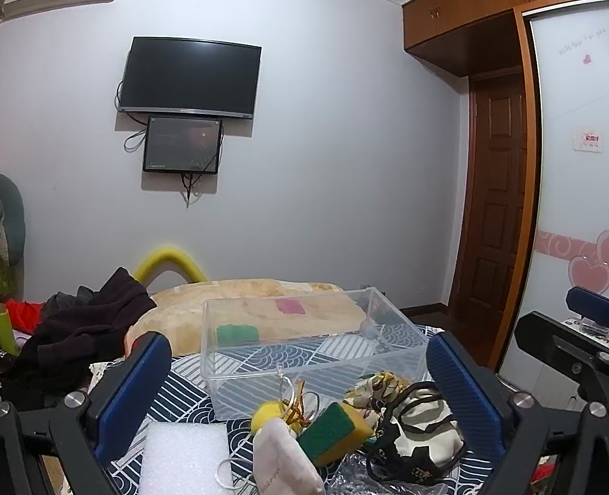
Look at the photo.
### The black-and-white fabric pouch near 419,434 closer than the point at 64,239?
yes

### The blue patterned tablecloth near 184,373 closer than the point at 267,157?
yes

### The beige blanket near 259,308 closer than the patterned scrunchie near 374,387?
no

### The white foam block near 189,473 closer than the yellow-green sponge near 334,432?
yes

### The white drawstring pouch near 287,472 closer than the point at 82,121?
yes

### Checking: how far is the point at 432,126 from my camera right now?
208 cm

